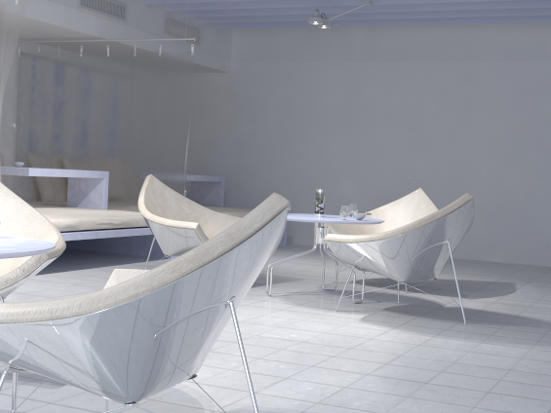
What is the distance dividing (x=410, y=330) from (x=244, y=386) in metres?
1.61

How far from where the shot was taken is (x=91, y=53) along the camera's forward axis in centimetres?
818

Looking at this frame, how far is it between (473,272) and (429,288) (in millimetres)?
1539

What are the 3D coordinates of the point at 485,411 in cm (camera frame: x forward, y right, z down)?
(306, 75, 73)

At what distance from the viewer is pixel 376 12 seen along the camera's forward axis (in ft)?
27.8

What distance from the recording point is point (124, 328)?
202 cm

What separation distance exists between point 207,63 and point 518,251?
406cm

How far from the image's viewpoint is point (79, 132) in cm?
826

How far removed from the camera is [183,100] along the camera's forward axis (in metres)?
7.79

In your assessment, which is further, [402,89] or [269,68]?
[269,68]

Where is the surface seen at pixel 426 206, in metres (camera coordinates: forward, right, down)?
(6.74, 1.19, 0.00)

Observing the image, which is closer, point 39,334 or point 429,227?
point 39,334

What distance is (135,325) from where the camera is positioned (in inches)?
79.7

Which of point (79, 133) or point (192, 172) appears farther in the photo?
point (192, 172)

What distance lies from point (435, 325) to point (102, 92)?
4495 millimetres

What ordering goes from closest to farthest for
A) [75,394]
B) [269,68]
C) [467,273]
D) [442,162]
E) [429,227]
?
[75,394] < [429,227] < [467,273] < [442,162] < [269,68]

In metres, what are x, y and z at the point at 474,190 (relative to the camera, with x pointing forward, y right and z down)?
(9.21, 2.14, -0.17)

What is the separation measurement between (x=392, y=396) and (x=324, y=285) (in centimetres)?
318

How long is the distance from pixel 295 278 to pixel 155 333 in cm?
473

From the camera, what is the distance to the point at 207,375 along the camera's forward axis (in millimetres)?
3420

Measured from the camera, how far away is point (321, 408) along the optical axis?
3.01 m

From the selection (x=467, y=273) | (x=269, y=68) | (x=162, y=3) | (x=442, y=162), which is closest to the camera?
(x=467, y=273)

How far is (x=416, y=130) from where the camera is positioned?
9476mm
